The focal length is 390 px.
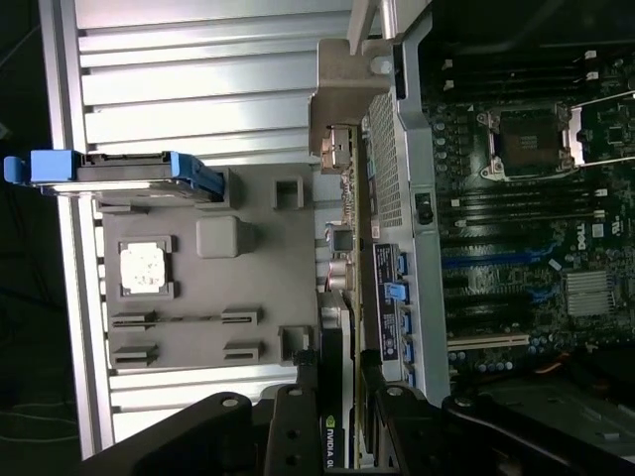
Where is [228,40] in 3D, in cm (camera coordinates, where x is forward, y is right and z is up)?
(40.8, -9.2, 21.3)

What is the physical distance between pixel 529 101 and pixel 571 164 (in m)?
0.077

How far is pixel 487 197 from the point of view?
393mm

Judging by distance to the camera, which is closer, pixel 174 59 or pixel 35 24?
pixel 174 59

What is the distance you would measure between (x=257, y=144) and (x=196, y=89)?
86 millimetres

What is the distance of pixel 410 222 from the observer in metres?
0.249

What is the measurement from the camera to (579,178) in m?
0.395

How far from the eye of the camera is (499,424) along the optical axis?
8.9 cm

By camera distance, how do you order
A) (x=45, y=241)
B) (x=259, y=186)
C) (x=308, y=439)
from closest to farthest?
(x=308, y=439), (x=259, y=186), (x=45, y=241)

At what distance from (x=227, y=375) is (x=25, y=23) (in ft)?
4.702

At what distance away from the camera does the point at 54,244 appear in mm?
1223

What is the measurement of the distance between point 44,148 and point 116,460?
4.808ft

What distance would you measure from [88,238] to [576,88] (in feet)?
1.729

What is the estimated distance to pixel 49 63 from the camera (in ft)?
1.340

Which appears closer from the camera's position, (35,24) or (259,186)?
(259,186)

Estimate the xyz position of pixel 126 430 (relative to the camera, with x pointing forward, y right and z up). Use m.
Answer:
(0.418, -0.205, -0.203)

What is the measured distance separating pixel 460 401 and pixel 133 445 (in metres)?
0.079

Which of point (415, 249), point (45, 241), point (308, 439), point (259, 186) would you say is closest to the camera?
point (308, 439)

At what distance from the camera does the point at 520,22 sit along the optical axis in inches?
13.39

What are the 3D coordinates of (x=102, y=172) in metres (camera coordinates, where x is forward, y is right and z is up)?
(0.256, -0.141, 0.047)

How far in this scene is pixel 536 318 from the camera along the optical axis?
398 millimetres

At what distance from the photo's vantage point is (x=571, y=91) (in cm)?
39.1

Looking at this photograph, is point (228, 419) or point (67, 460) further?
point (67, 460)
